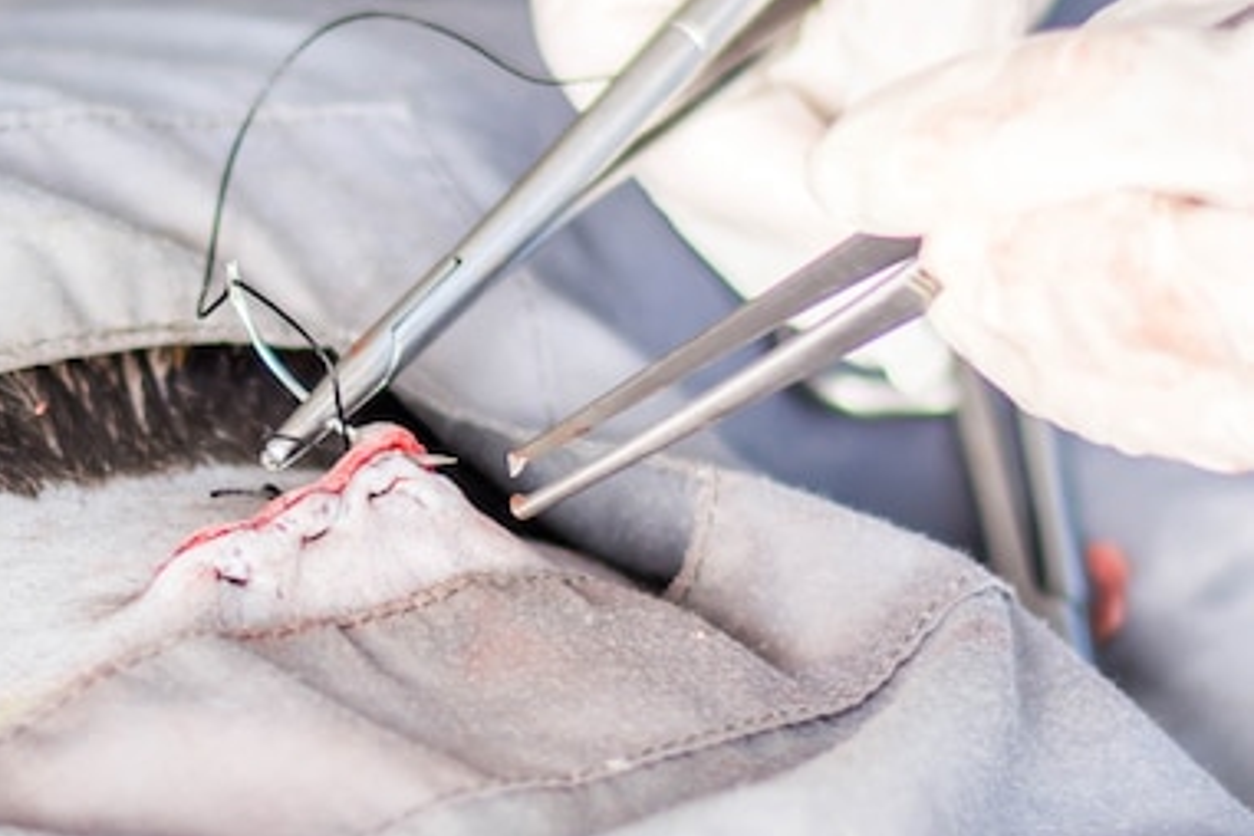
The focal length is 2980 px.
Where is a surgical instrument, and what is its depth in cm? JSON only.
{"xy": [590, 143], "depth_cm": 30.6}
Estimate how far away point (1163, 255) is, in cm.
27.7
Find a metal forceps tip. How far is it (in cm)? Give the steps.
Position in the image: (844, 330)
Endpoints: (511, 498), (916, 258)
Size in the image = √((916 − 511)² + (498 − 258)²) = 471 px
True size ≈ 4.6 cm
Depth = focal length × true size / size in the image = 2980 × 4.6 / 471 = 29.1 cm
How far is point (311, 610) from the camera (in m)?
0.282
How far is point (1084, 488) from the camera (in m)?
0.371
